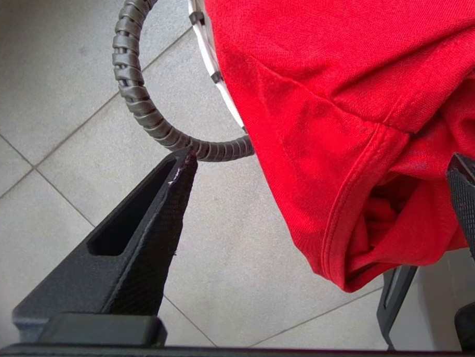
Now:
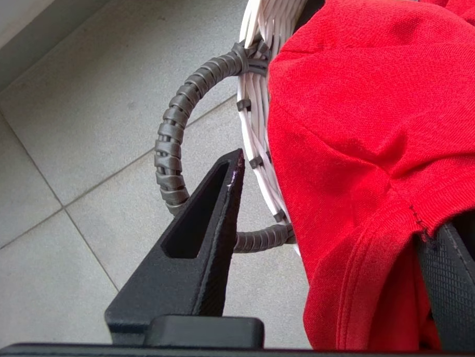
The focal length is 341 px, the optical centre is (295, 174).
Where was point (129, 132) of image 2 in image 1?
[87, 81]
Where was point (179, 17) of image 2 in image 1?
out of view
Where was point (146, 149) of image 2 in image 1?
[108, 96]
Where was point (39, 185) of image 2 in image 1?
[2, 148]
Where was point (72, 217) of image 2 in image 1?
[45, 176]
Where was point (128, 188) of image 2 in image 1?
[98, 139]
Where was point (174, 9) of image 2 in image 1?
out of view
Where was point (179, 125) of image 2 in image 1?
[132, 35]
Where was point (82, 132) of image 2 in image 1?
[36, 86]
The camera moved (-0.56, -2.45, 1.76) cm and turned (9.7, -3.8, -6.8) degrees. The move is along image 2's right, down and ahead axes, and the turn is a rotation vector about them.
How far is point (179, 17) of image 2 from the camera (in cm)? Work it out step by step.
Match in image 1: out of view, so can't triangulate
Estimated depth ≈ 58.2 cm
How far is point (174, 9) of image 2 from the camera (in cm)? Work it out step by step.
Match in image 1: out of view, so can't triangulate
Estimated depth ≈ 58.0 cm
